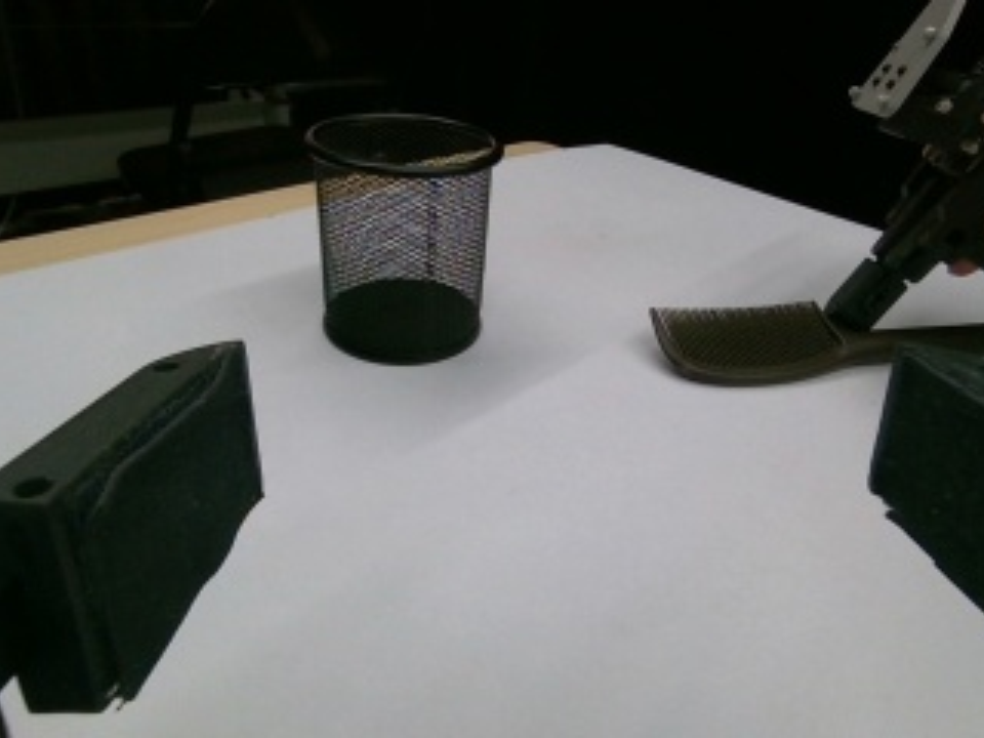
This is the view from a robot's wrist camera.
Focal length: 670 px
1. Moving the cup toward the long dark brown plastic comb: is that a move to the left or to the right in this view?
right
2. Is the width of the cup small enough for fingers that open to 60 mm?
no
